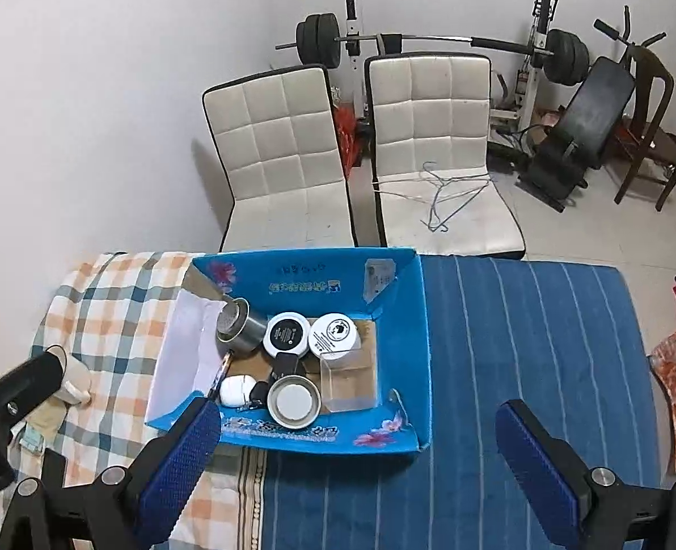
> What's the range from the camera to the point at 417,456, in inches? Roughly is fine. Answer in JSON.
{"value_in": 15}
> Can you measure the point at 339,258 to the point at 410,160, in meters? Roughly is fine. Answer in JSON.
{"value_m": 0.76}
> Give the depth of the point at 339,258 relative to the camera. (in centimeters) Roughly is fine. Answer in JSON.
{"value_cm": 45}
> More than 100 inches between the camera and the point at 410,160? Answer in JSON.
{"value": false}
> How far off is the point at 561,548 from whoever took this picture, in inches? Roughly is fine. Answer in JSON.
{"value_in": 11}
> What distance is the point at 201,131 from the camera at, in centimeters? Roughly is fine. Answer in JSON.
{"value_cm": 115}
